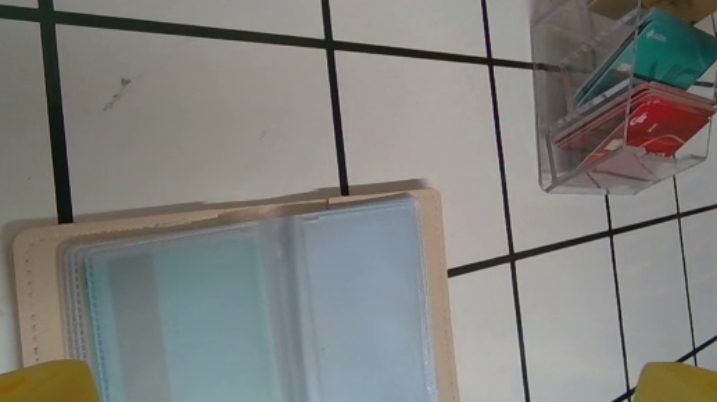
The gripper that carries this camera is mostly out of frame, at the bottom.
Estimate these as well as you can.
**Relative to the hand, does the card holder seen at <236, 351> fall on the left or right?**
Left

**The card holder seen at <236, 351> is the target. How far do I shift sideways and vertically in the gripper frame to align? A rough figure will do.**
Left by 0.04m and down by 0.05m

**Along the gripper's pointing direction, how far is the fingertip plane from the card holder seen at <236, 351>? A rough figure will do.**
0.07m

